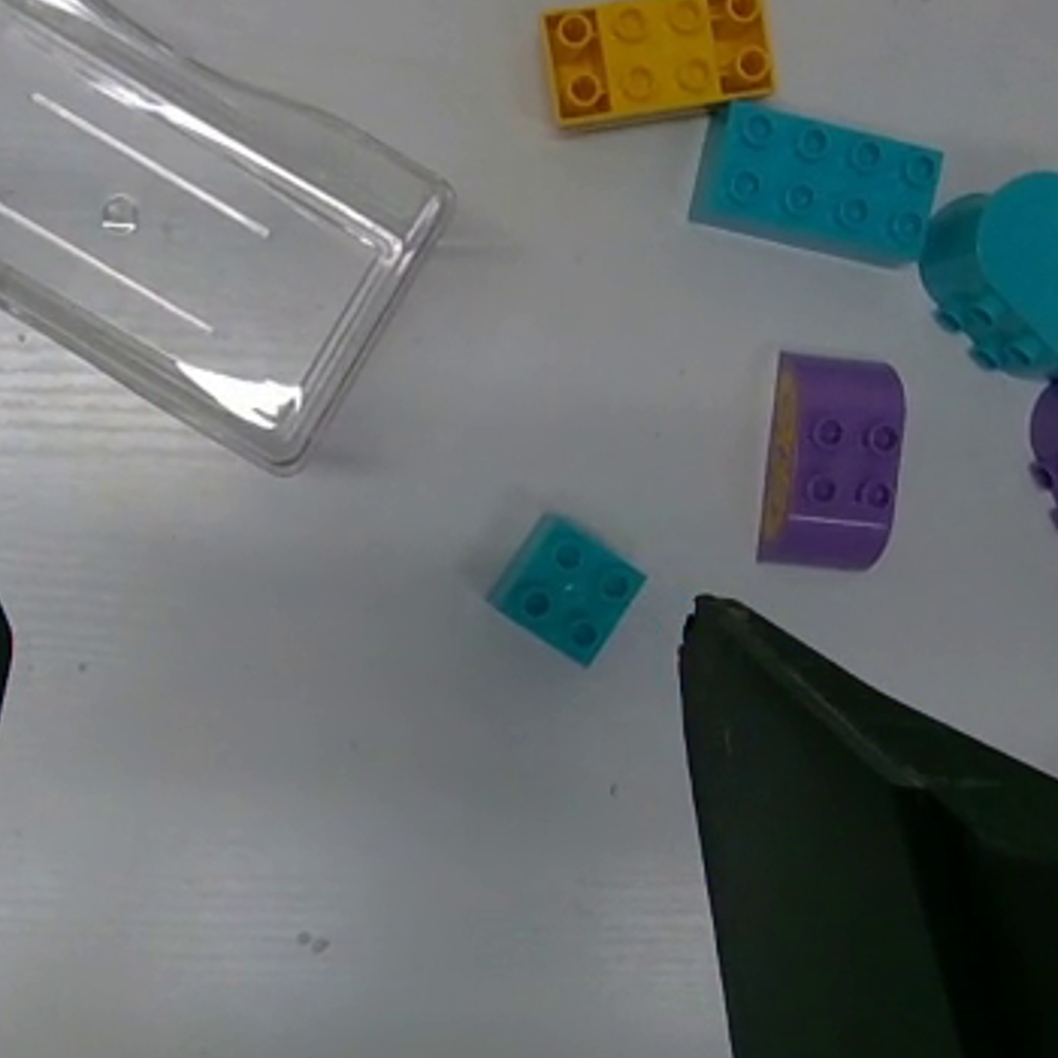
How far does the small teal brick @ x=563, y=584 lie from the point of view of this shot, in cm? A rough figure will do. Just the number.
33

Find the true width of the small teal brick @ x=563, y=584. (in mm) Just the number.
34

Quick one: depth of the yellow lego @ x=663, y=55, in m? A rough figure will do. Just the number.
0.32

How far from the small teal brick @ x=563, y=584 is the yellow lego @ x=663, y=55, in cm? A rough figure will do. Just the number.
15

